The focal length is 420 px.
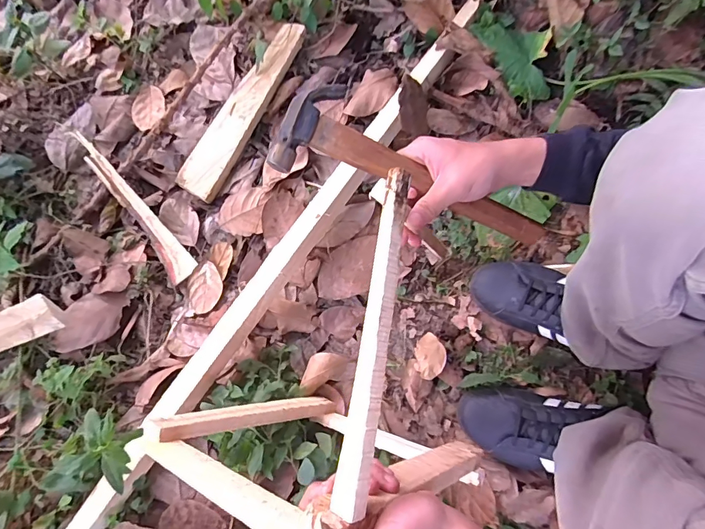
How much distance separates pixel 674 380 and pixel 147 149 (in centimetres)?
80.5

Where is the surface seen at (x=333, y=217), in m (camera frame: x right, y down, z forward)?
(-0.030, -0.076, 0.679)

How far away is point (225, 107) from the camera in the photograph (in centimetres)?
73.2

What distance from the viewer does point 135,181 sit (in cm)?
73.6

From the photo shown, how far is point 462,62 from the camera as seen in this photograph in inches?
26.93

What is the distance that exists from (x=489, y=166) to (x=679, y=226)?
0.202 metres

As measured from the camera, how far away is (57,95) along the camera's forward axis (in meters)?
0.796

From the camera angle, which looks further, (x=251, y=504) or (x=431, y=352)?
(x=431, y=352)

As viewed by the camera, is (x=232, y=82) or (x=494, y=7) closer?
(x=494, y=7)

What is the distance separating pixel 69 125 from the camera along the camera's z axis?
77.3cm

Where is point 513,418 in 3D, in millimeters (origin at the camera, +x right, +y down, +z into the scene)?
(209, 200, 552)

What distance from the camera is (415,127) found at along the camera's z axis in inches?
25.99

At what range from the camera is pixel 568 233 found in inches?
25.61

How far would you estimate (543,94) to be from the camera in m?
0.669

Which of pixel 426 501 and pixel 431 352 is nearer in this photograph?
pixel 426 501

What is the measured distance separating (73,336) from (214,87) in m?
0.481

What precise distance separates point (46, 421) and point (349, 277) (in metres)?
0.460

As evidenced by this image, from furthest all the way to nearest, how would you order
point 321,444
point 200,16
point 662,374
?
point 200,16 > point 321,444 > point 662,374

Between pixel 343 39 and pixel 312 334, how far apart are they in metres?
0.512

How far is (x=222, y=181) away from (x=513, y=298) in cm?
50.4

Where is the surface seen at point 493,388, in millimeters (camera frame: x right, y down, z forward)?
(197, 174, 596)

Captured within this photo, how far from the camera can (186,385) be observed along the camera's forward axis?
568 millimetres

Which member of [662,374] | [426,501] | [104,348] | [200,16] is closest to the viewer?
[426,501]
